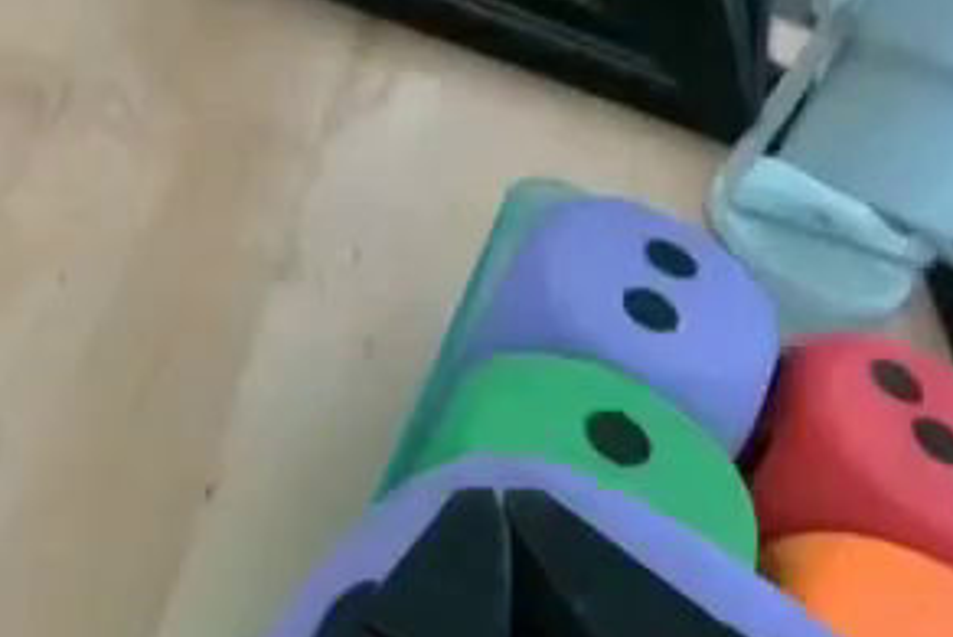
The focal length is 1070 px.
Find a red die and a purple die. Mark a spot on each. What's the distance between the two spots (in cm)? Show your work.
Red die: pixel (899, 455), depth ≈ 27.5 cm
Purple die: pixel (624, 295), depth ≈ 27.6 cm
Gap across the image ≈ 8.2 cm
Depth gap = 27.6 − 27.5 = 0.1 cm
Distance = √(gap across the image² + depth gap²) = √(8.2² + 0.1²) = 8.2 cm
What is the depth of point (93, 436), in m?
0.303
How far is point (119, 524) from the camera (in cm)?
28.6
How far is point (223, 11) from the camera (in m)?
0.473
